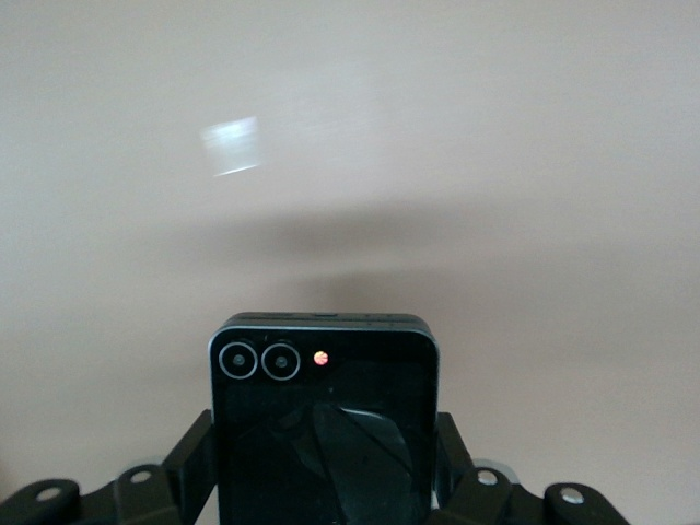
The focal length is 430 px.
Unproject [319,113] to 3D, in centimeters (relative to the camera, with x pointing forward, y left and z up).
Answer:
(26.3, 2.1, 9.6)

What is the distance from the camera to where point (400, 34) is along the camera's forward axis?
0.25 metres

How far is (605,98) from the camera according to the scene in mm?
266

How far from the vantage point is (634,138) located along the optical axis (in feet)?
0.89

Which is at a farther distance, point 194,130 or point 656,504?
point 656,504

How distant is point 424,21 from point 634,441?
33.8cm

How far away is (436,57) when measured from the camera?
0.26 m

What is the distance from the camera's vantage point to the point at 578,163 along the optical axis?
27.5cm

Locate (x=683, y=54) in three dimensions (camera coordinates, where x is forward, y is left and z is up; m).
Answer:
(0.262, -0.205, 0.132)

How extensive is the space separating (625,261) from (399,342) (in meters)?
0.24

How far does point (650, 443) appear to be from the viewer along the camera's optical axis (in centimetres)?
32.3

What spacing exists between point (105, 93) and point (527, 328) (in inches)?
12.41

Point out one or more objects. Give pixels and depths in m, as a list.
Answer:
- small squarish black flip phone [326,421]: 0.134 m

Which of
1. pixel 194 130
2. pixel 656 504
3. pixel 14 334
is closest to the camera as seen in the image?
pixel 194 130

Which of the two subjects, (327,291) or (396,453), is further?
(327,291)

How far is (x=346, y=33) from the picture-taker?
253mm

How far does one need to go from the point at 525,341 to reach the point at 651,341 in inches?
3.68

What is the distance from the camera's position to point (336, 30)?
0.25 meters
